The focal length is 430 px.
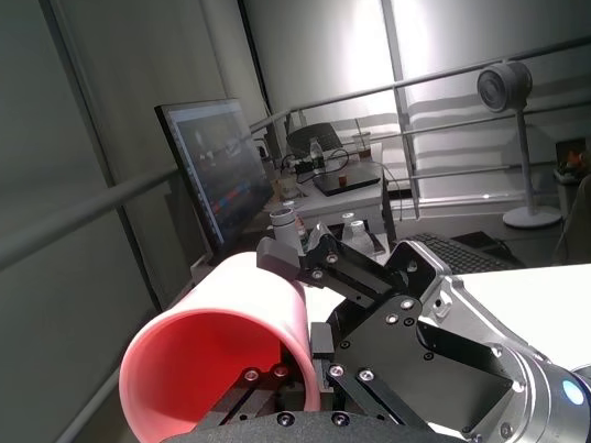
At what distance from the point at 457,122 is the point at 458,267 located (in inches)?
82.48

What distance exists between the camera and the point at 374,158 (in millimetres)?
2289

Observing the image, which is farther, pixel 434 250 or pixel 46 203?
pixel 434 250

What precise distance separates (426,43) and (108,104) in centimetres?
220.3

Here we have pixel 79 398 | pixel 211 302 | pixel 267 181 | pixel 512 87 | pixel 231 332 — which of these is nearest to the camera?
pixel 211 302

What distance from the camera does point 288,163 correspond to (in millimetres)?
2458

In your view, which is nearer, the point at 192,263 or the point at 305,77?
the point at 192,263

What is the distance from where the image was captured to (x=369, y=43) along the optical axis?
9.386 ft

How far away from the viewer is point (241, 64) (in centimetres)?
280.6

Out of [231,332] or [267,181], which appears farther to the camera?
[267,181]

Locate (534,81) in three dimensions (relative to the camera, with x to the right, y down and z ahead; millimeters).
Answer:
(1487, -872, 2695)

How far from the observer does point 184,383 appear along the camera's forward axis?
185 mm

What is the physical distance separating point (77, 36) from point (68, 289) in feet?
2.338

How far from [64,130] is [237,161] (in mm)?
477

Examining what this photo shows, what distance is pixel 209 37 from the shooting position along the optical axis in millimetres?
2259

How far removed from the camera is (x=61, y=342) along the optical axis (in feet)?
3.170

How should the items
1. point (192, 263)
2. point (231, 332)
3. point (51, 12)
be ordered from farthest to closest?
1. point (192, 263)
2. point (51, 12)
3. point (231, 332)

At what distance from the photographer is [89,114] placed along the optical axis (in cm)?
120.0

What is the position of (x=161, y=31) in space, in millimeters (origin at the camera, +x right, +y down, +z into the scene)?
(-544, -772, 1709)

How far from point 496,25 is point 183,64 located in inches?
76.52

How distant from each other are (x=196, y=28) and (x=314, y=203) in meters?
1.200

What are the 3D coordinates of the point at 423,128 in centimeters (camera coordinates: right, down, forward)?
(88.7, -65.2, 301.1)

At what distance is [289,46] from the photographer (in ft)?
9.875
